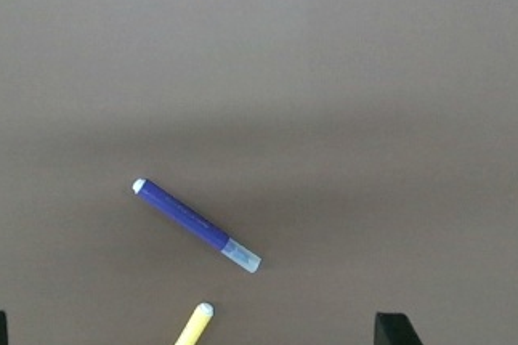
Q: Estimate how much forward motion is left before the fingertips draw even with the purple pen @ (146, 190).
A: 378mm
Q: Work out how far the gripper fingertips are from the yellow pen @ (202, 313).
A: 420mm
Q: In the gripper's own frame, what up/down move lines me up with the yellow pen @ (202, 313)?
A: Down 172mm
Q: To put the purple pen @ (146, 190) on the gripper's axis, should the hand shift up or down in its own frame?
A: Down
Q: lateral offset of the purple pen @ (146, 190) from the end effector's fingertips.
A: Left 64mm
